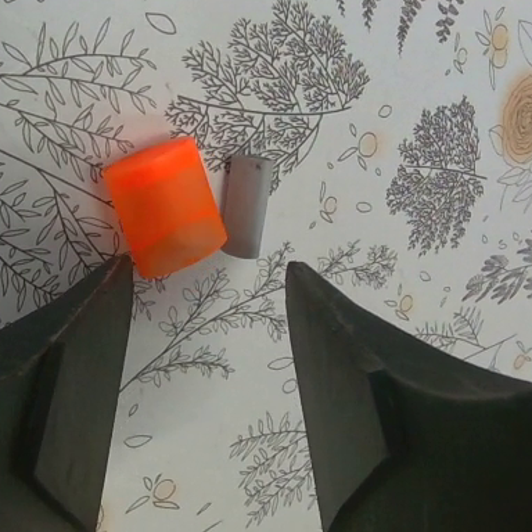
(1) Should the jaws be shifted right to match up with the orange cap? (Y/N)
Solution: N
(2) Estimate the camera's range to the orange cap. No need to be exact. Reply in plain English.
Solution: The distance from the camera to the orange cap is 14 cm.
